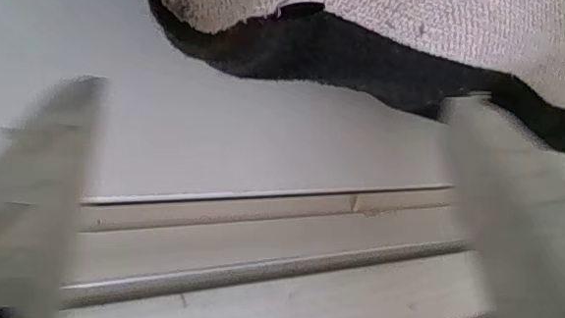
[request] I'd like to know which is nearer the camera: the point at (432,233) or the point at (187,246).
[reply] point at (187,246)
